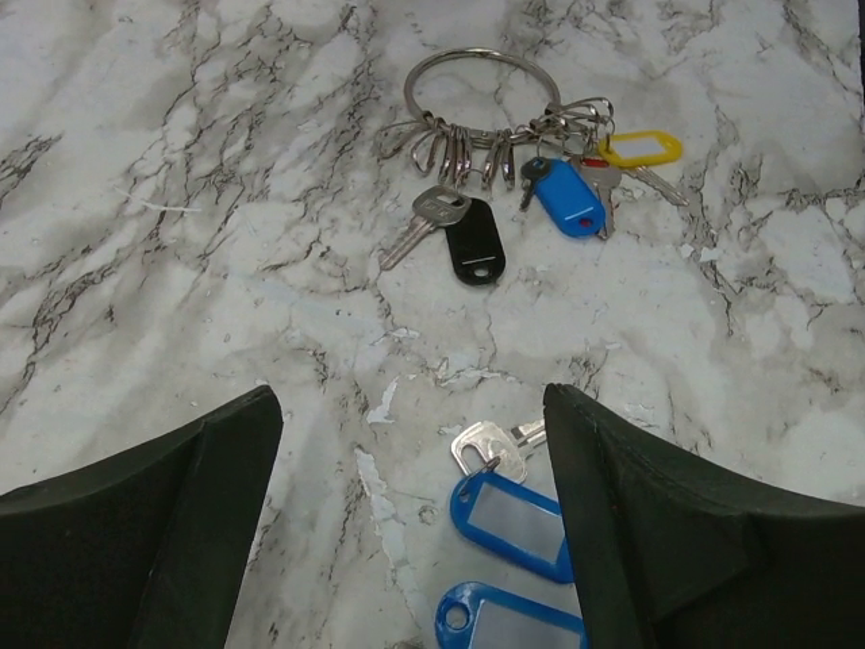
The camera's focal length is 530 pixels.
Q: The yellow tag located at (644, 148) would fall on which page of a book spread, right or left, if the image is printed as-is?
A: right
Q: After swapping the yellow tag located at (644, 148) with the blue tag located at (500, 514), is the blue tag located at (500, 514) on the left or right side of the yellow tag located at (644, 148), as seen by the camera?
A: right
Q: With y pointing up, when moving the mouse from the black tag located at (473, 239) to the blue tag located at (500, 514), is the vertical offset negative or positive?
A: negative
